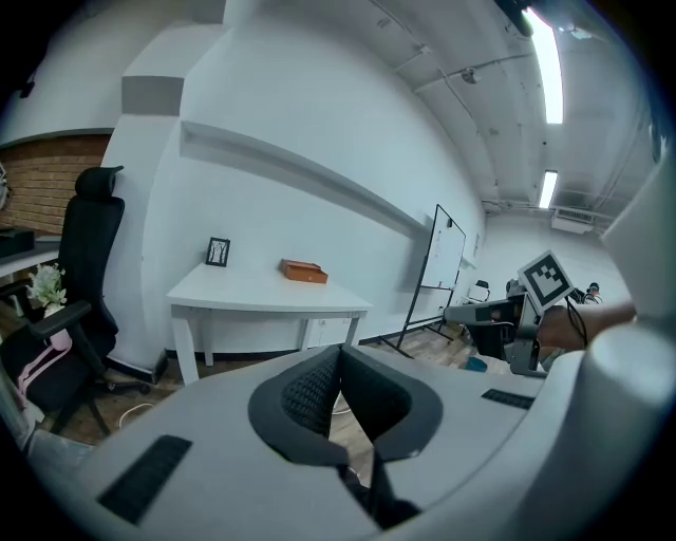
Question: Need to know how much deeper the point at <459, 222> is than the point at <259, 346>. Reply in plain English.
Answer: Around 1.52 m deeper.

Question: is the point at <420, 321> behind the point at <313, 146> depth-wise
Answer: yep

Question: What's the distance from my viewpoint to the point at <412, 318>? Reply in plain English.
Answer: Roughly 2.63 m from the viewpoint.

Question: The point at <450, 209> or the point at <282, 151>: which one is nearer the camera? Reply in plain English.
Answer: Looks like the point at <282, 151>.

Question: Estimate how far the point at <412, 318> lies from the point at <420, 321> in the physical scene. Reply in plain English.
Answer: It's about 0.34 m.

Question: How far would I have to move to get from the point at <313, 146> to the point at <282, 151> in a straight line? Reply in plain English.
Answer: About 0.22 m apart.

